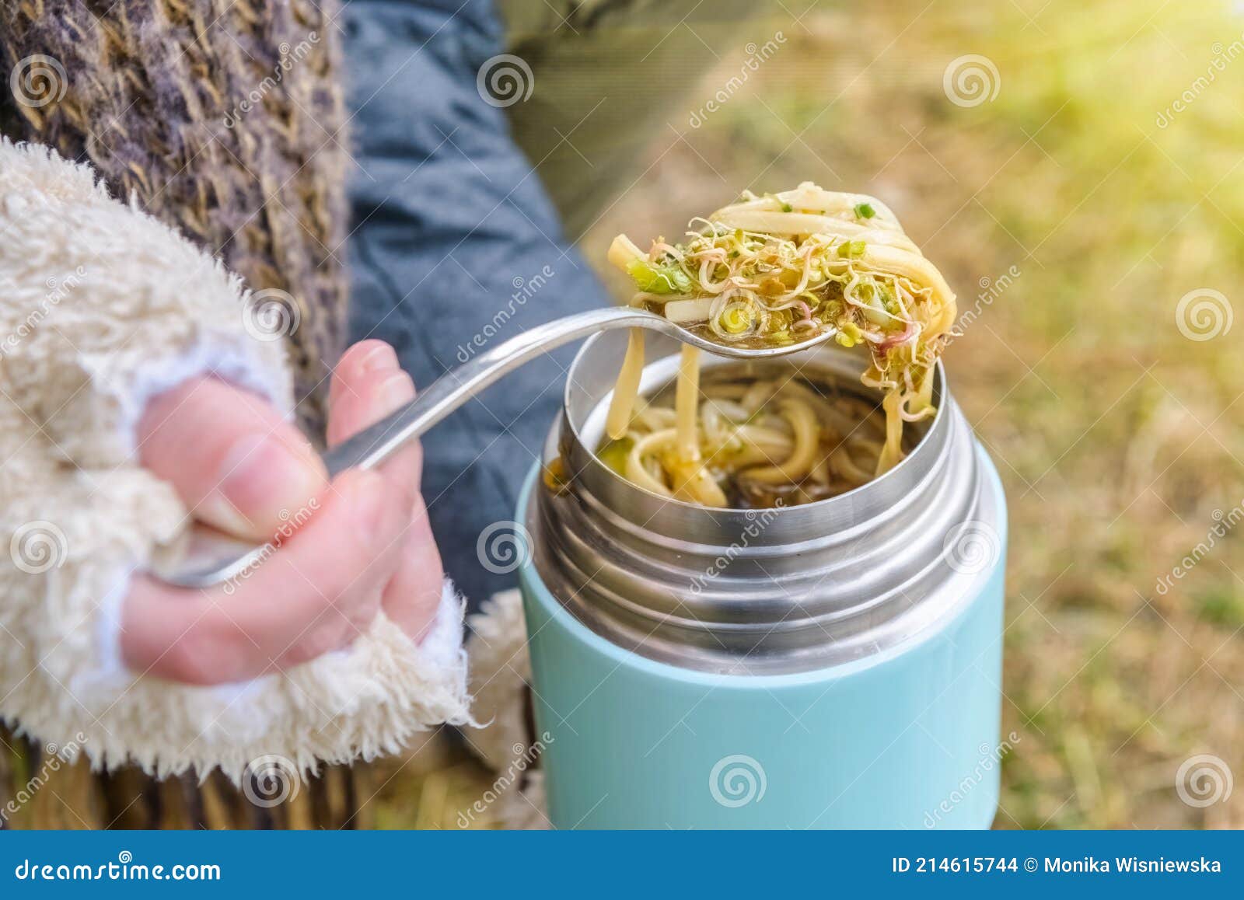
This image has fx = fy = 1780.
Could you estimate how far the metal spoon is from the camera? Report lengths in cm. Roughly 33.1 cm.
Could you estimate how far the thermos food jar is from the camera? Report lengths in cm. Roughly 36.3 cm.
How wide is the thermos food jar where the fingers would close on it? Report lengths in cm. Roughly 10.1 cm.
